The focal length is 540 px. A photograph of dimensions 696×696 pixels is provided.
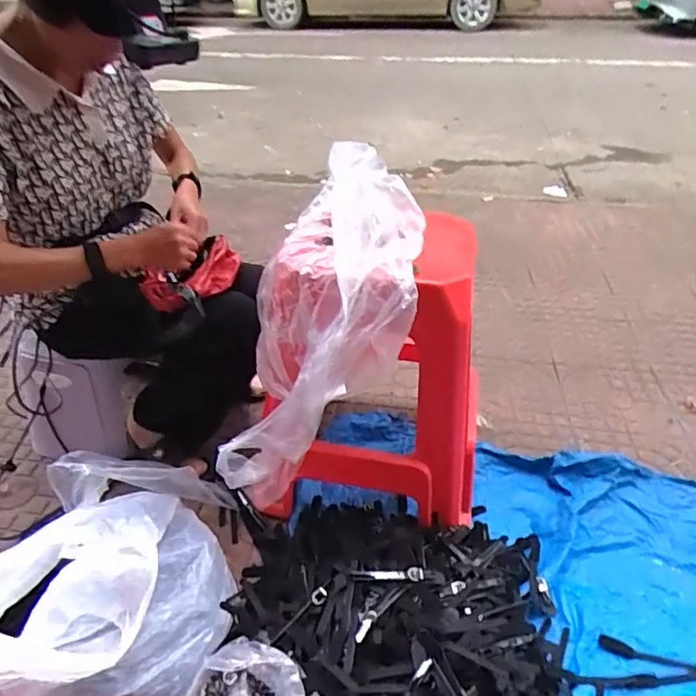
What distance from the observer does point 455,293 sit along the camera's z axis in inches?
31.14

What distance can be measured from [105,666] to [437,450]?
1.892 feet

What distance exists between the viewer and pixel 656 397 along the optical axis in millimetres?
1371

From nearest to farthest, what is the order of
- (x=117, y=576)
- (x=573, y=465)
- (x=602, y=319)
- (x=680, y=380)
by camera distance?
(x=117, y=576) → (x=573, y=465) → (x=680, y=380) → (x=602, y=319)

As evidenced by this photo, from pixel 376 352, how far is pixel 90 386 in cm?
64.4

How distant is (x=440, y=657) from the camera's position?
2.377 ft

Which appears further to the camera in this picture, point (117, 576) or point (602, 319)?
point (602, 319)

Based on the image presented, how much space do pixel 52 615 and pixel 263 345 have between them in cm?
45.7

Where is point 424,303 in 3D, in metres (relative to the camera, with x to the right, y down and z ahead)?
(0.114, -0.066, 0.812)

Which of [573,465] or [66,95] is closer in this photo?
[66,95]

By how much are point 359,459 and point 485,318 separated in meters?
0.991

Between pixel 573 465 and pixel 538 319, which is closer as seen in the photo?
pixel 573 465

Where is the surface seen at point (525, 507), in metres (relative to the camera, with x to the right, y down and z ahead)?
(0.353, 0.317, 1.084)

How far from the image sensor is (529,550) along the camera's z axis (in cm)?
97.7

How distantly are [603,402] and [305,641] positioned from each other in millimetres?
938

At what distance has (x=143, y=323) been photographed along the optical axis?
0.909m

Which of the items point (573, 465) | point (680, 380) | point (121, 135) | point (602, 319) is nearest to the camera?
point (121, 135)

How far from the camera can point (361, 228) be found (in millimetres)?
817

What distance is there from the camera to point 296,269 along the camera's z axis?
81.5 centimetres

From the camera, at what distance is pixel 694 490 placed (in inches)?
43.20

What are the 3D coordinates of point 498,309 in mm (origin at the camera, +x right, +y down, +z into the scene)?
(485, -126, 1757)

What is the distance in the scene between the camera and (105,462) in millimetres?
960

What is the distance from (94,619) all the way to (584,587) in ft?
2.523
